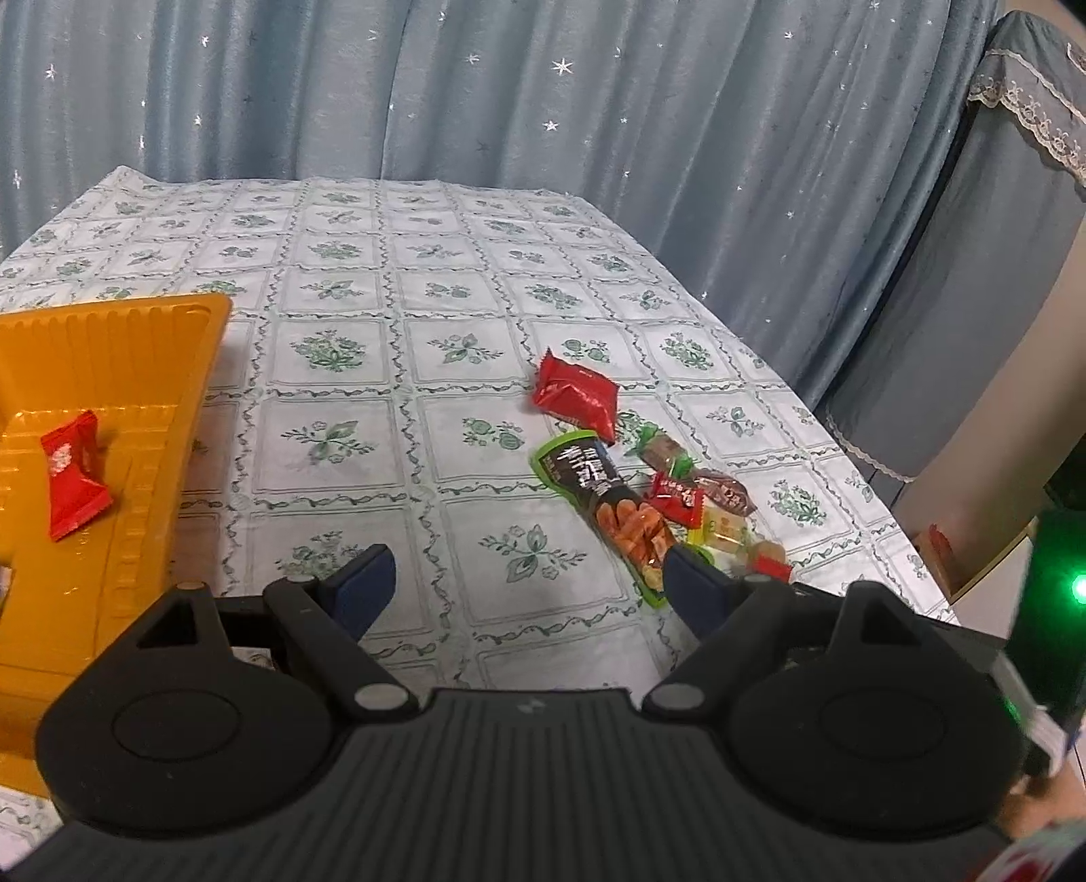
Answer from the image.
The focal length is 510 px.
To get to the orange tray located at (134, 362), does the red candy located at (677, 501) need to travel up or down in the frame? up
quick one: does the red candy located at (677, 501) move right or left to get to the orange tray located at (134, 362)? left
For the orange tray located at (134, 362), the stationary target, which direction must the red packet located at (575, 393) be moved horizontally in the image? left
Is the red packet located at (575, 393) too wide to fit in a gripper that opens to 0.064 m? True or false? false
